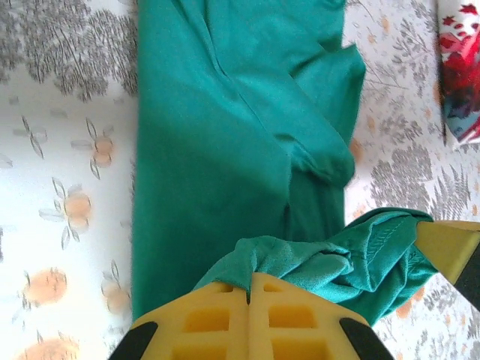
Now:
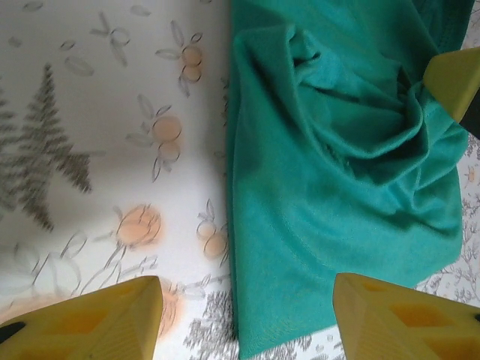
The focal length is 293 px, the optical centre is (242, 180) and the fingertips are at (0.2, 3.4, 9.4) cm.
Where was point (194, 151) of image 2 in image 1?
[101, 221]
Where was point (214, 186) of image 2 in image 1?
[119, 249]
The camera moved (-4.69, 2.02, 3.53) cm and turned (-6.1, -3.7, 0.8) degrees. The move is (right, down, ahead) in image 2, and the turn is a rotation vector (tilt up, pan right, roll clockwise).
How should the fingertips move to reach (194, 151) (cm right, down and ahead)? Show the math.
Match in image 1: (101, 221)
Lens distortion: small
With the camera's turn undone = (101, 221) rotated by (6.1, 3.7, -0.8) degrees = (125, 191)
Parallax in x = 125 - 194 = -69 px
Pixels from centre = 125 - 242 = -117 px
Depth = (focal length * move right - pixels from centre * move ahead) / parallax = (293 * (-4.69) - (-117) * 3.53) / (-69) = (-1374.17 - (-413.01)) / (-69) = -961.16 / (-69) = 13.9 cm
Right of the camera = (x - centre x) * depth / focal length = (194 - 242) * 13.9 / 293 = -2.3 cm
Down from the camera = (y - centre y) * depth / focal length = (151 - 180) * 13.9 / 293 = -1.4 cm
From the fingertips = (right, down, depth) - fingertips = (-2.3, -1.4, 13.9) - (0.2, 3.4, 9.4) = (-2.5, -4.8, 4.5) cm
Between the fingers? no
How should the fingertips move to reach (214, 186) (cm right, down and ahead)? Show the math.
Match in image 1: (119, 249)
Lens distortion: small
With the camera's turn undone = (119, 249) rotated by (6.1, 3.7, -0.8) degrees = (144, 217)
Parallax in x = 144 - 214 = -70 px
Pixels from centre = 144 - 242 = -98 px
Depth = (focal length * move right - pixels from centre * move ahead) / parallax = (293 * (-4.69) - (-98) * 3.53) / (-70) = (-1374.17 - (-345.94)) / (-70) = -1028.23 / (-70) = 14.7 cm
Right of the camera = (x - centre x) * depth / focal length = (214 - 242) * 14.7 / 293 = -1.4 cm
Down from the camera = (y - centre y) * depth / focal length = (186 - 180) * 14.7 / 293 = 0.3 cm
From the fingertips = (right, down, depth) - fingertips = (-1.4, 0.3, 14.7) - (0.2, 3.4, 9.4) = (-1.6, -3.1, 5.3) cm
Between the fingers? no
